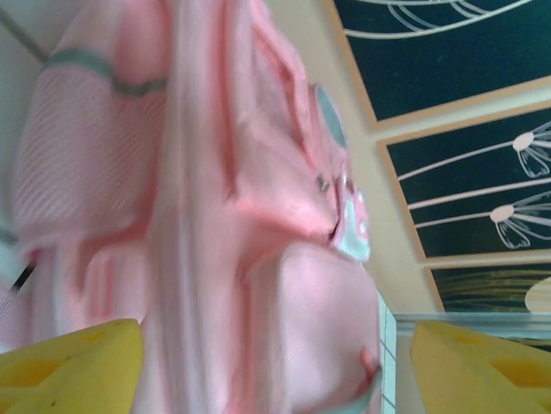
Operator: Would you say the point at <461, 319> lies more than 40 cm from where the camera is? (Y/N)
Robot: Y.
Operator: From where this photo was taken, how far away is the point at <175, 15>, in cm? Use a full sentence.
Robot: Looking through the camera, the point at <175, 15> is about 17.7 cm away.
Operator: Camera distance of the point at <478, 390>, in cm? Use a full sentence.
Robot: Looking through the camera, the point at <478, 390> is about 6.6 cm away.
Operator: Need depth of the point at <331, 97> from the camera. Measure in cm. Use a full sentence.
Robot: In camera coordinates, the point at <331, 97> has a depth of 45.3 cm.
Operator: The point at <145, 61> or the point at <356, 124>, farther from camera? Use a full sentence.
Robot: Given the point at <145, 61> and the point at <356, 124>, the farther one from the lens is the point at <356, 124>.
